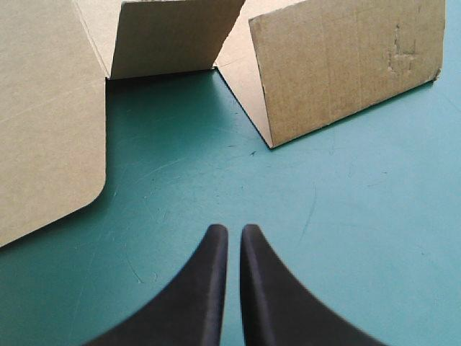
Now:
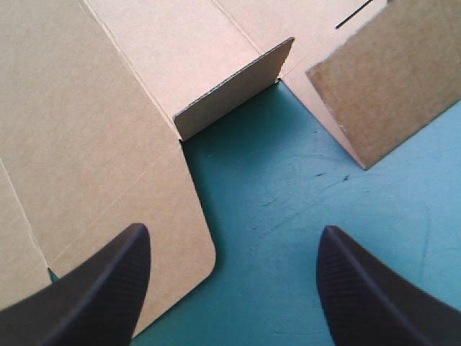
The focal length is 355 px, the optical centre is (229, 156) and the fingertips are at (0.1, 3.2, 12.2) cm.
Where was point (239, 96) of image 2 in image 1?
[180, 50]
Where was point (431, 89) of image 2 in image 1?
[336, 90]
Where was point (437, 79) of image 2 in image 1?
[342, 83]
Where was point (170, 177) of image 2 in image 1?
[81, 107]
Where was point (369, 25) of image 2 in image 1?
[305, 4]
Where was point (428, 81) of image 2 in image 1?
[336, 80]
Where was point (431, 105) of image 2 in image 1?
[333, 106]
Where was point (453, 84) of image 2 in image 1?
[352, 95]
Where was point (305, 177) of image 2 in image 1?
[217, 146]
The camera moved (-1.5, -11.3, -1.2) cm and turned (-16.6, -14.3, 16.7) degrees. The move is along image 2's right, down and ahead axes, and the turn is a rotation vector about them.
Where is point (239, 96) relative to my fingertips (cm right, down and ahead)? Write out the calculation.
In image 1: (180, 50)
Lens distortion: small
With the camera's turn undone = (180, 50) rotated by (16.6, 14.3, -16.7) degrees = (220, -64)
Shift in y = -64 - 96 = -160 px
Pixels from centre = -64 - 156 = -220 px
Depth = (focal length · move down - pixels from centre · move ahead) / shift = (355 · (-11.3) - (-220) · (-1.2)) / (-160) = (-4011.5 - 264) / (-160) = -4275.5 / (-160) = 26.7 cm
Right of the camera = (x - centre x) · depth / focal length = (239 - 229) · 26.7 / 355 = 0.8 cm
Down from the camera = (y - centre y) · depth / focal length = (96 - 156) · 26.7 / 355 = -4.5 cm
From the fingertips = (right, down, depth) - fingertips = (0.8, -4.5, 26.7) - (0.1, 3.2, 12.2) = (0.7, -7.7, 14.5) cm
Would closing now pinch that exact spot? no
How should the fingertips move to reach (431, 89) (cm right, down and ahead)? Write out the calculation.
In image 1: (336, 90)
Lens distortion: small
With the camera's turn undone = (336, 90) rotated by (16.6, 14.3, -16.7) degrees = (416, -92)
Shift in y = -92 - 89 = -181 px
Pixels from centre = -92 - 156 = -248 px
Depth = (focal length · move down - pixels from centre · move ahead) / shift = (355 · (-11.3) - (-248) · (-1.2)) / (-181) = (-4011.5 - 297.6) / (-181) = -4309.1 / (-181) = 23.8 cm
Right of the camera ≈ 13.3 cm
Down from the camera ≈ -4.4 cm
From the fingertips = (right, down, depth) - fingertips = (13.3, -4.4, 23.8) - (0.1, 3.2, 12.2) = (13.2, -7.6, 11.6) cm
Would closing now pinch that exact spot? no
